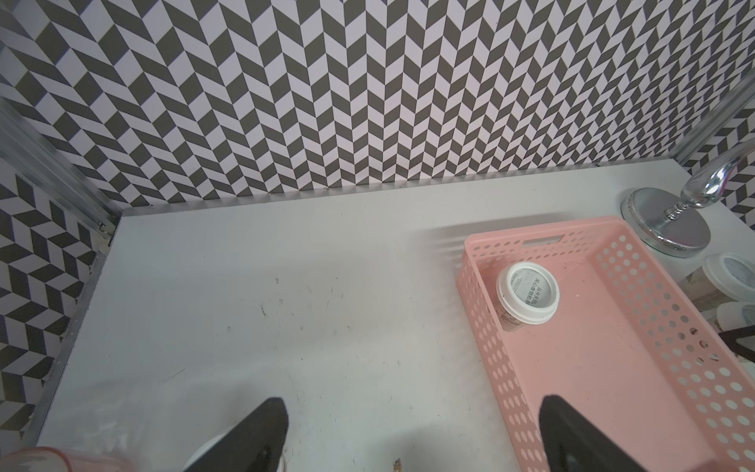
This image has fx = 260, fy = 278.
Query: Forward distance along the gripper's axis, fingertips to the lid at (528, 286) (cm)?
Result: 20.6 centimeters
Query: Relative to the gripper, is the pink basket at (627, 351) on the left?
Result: No
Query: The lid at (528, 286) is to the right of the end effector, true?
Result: Yes
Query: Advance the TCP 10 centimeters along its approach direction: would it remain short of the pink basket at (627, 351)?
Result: Yes
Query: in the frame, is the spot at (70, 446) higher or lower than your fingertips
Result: Lower
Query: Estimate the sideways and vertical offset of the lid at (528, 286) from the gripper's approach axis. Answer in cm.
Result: Right 15.7 centimeters and down 9.2 centimeters
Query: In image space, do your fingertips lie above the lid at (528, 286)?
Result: No
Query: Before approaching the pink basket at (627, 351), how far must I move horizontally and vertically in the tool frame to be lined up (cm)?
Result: Right 31.7 centimeters and down 19.2 centimeters
